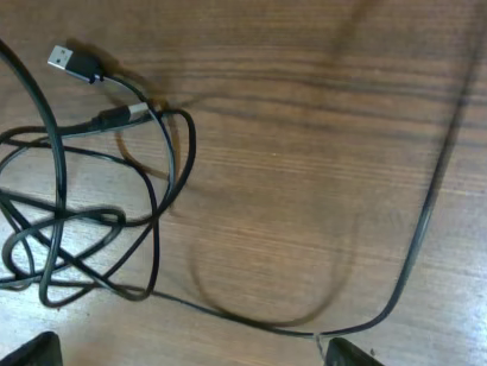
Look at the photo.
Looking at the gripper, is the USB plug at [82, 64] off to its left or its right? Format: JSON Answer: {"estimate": "left"}
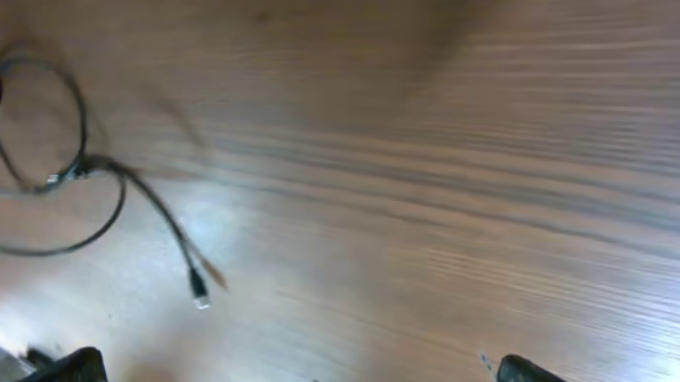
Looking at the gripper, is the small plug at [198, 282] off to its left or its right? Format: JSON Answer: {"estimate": "left"}
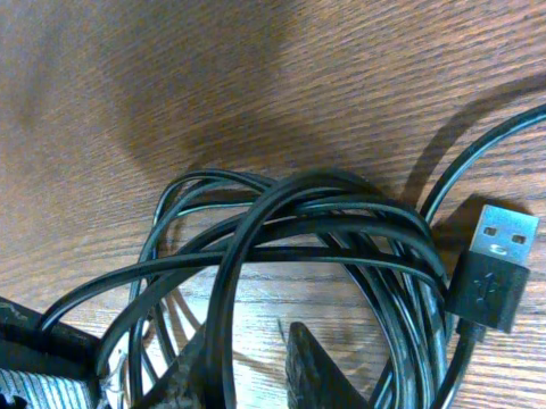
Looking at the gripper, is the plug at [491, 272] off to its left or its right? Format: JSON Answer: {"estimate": "right"}
